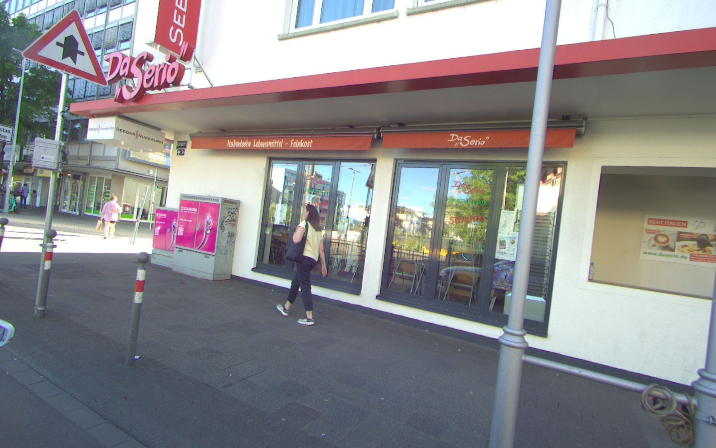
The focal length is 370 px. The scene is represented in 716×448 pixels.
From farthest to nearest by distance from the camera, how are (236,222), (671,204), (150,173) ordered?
1. (150,173)
2. (236,222)
3. (671,204)

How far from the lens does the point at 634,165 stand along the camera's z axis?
4.77 m

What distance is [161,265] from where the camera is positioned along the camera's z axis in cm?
892

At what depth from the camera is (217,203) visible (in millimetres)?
7782

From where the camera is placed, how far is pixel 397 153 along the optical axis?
6.39 m

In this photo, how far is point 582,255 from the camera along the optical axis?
197 inches

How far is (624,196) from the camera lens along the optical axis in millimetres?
6469

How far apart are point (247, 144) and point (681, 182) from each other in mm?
7914

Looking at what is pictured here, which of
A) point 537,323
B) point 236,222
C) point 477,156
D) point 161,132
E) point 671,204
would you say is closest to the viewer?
point 537,323

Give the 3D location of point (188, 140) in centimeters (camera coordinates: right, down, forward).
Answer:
(-431, -226, 926)

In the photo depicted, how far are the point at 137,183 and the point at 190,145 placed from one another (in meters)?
24.0

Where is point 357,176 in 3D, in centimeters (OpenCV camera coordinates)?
(-11, -238, 1582)

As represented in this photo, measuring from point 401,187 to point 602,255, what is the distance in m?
3.77

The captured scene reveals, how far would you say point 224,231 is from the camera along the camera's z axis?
7.91 m

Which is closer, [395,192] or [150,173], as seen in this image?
[395,192]

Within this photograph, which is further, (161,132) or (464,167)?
(161,132)

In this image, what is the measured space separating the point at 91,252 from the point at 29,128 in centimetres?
2308

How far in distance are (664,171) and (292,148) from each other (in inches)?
227

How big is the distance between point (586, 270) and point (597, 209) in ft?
2.65

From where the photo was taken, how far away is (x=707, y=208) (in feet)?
19.5

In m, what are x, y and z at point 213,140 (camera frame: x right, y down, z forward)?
(-3.25, -2.00, 8.18)

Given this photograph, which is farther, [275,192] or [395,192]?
[275,192]

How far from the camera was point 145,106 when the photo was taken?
7.39m
